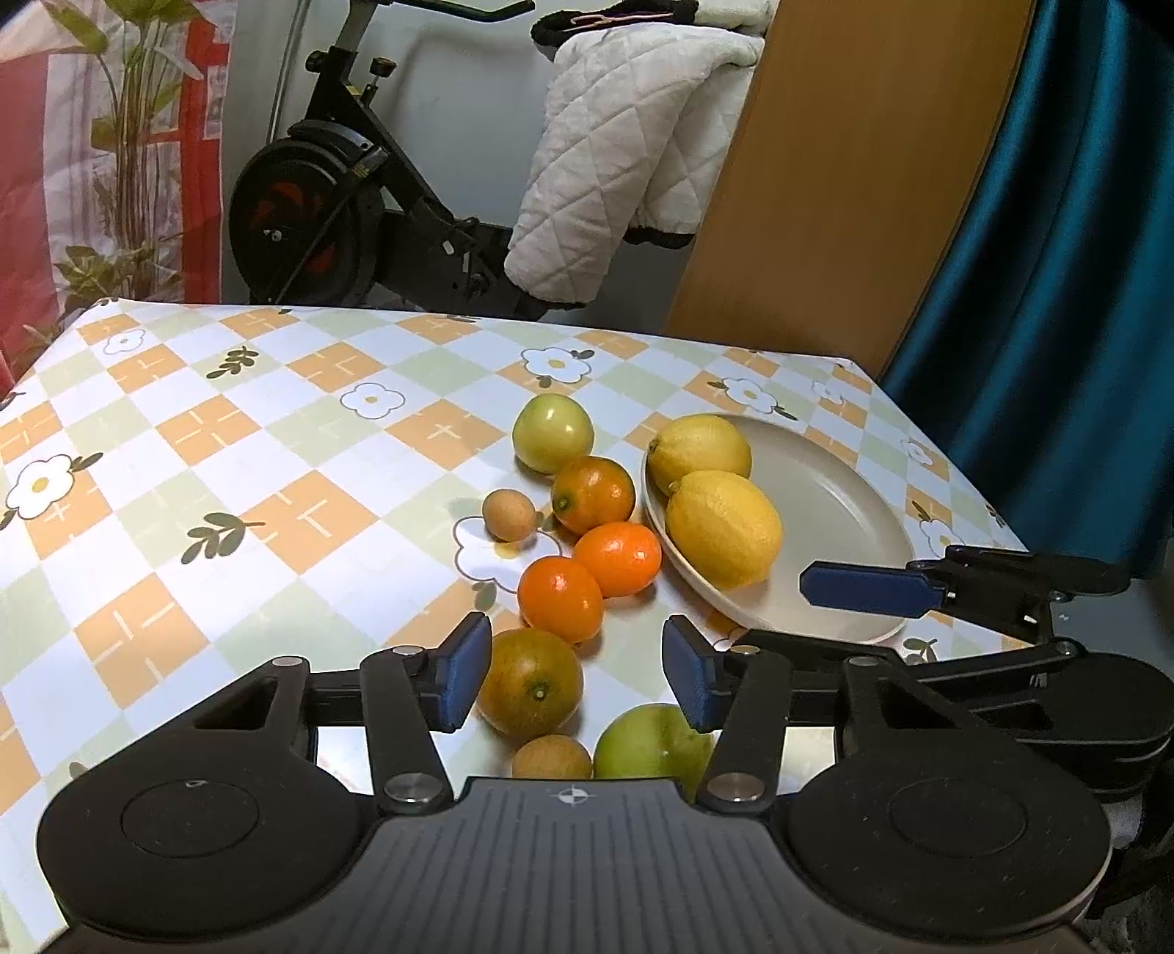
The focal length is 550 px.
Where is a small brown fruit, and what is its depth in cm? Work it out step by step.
Pixel: (508, 516)
Edges: (492, 491), (525, 540)
Span in the image = √((525 − 492)² + (540 − 491)²) = 59 px
Physical span ≈ 3.0 cm
Distance from the camera = focal length × physical span / span in the image = 550 × 3.0 / 59 = 28.0 cm
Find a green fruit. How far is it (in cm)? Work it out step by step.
Pixel: (552, 431)
Edges: (514, 454), (586, 411)
Span in the image = √((586 − 514)² + (454 − 411)²) = 84 px
Physical span ≈ 4.8 cm
Distance from the camera = focal length × physical span / span in the image = 550 × 4.8 / 84 = 31.4 cm
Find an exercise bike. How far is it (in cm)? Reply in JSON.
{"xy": [331, 199], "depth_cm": 94.2}
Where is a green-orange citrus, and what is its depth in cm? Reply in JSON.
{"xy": [530, 683], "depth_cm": 18.4}
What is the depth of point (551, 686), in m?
0.186
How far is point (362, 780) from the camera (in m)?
0.175
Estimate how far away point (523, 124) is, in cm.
106.3
